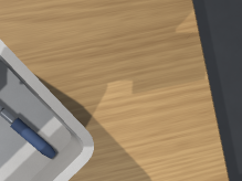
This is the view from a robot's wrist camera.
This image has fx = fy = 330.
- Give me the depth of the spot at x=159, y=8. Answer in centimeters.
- about 28.7 cm
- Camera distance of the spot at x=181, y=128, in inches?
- about 11.2 in
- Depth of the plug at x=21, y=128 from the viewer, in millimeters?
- about 238 mm
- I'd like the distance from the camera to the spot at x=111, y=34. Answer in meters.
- about 0.274 m
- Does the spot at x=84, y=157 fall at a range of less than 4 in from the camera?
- no
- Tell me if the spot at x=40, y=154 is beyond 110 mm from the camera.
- yes
